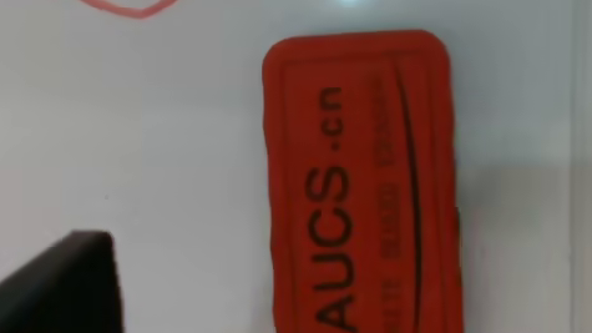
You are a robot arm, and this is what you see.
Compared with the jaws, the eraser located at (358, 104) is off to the left.
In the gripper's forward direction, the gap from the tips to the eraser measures 0.107 m.
